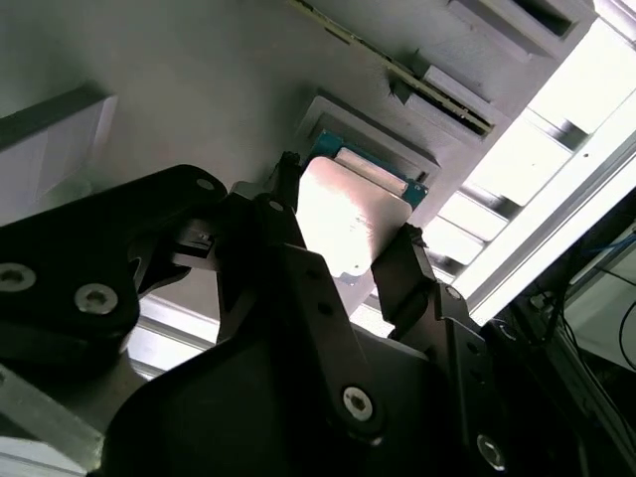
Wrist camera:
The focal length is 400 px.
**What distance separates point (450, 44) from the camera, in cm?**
14.2cm

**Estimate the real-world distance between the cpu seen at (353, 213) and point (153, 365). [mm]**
182mm

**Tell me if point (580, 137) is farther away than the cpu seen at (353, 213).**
yes

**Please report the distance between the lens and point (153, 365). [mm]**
249mm

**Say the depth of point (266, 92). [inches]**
6.0in

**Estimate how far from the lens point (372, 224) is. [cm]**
14.5cm

